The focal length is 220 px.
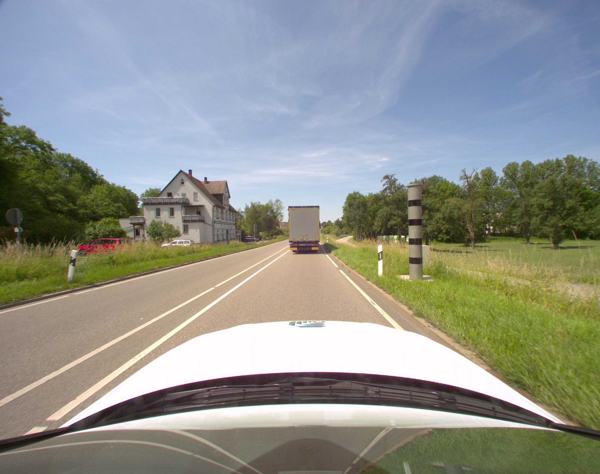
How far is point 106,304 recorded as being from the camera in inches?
209

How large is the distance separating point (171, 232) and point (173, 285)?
28.9 m

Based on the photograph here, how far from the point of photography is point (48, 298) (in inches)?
228

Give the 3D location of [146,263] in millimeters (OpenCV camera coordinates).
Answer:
(-8004, 1378, 11401)

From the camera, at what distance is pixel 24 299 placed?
542 centimetres

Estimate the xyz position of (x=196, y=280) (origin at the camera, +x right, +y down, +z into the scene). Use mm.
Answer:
(-3849, 1582, 8028)

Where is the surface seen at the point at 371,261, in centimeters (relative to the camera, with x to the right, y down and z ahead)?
(302, 115, 1004)

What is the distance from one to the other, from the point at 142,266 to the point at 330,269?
8377mm

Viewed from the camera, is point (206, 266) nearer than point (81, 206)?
Yes

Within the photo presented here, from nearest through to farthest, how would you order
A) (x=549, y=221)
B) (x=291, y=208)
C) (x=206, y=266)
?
(x=206, y=266)
(x=291, y=208)
(x=549, y=221)

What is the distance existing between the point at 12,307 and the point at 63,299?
80cm

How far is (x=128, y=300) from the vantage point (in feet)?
18.2

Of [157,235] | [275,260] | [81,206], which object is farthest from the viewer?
[81,206]

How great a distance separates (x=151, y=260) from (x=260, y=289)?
30.9 ft

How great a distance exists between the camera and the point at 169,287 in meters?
7.01

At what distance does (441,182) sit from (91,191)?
99703 millimetres

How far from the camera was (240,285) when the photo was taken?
700cm

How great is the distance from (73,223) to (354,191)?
52.5 metres

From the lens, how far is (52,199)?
1515 inches

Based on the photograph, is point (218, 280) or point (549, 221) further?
point (549, 221)

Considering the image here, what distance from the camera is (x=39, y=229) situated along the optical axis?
24.5m

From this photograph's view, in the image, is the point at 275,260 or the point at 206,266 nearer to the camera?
the point at 206,266

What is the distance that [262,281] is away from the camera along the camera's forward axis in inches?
301
